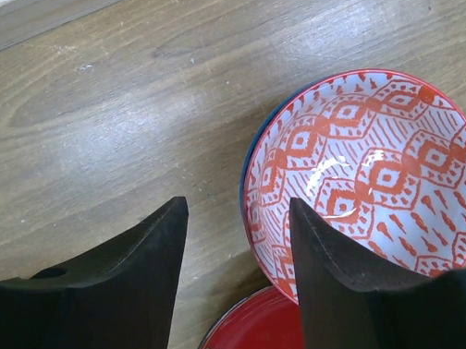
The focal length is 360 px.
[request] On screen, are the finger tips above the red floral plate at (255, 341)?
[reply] yes
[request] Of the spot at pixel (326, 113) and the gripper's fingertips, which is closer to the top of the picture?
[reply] the spot at pixel (326, 113)
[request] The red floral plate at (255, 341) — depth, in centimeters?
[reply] ~23.3 centimetres
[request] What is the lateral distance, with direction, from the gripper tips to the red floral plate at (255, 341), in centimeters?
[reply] right 0.8 centimetres
